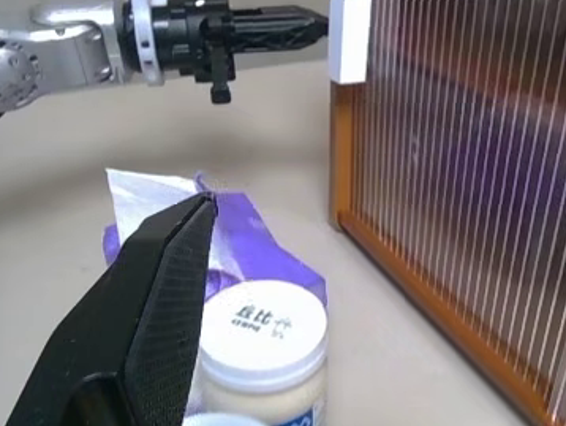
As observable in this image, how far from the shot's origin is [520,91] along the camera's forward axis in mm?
258

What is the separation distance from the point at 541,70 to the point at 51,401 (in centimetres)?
23.3

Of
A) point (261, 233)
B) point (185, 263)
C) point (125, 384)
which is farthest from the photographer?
point (261, 233)

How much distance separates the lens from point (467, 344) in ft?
1.102

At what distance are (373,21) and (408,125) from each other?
67 millimetres

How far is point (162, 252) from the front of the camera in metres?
0.087

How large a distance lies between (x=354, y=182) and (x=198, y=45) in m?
0.138

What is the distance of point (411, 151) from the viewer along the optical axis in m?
0.354

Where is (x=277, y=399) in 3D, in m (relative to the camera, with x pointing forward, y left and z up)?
(0.237, 0.001, -0.069)

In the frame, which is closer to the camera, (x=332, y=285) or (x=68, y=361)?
(x=68, y=361)

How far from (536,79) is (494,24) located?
0.113 feet

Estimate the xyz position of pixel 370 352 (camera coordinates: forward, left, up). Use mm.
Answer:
(366, -52, -81)

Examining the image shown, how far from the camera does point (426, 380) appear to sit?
34.4 cm

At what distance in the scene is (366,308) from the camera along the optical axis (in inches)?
15.61

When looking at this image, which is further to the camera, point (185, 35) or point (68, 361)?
point (185, 35)

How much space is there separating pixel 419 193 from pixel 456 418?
124 mm

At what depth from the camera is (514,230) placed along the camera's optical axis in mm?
284

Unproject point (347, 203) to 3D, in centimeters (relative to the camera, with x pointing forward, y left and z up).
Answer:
(44.3, -4.7, 0.7)

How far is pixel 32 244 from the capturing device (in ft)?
1.511

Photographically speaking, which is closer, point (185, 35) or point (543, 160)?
point (543, 160)

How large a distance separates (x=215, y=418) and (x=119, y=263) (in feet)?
0.456

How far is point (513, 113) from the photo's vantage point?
26.6 centimetres

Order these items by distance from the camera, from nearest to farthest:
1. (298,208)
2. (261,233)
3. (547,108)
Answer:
(547,108) → (261,233) → (298,208)
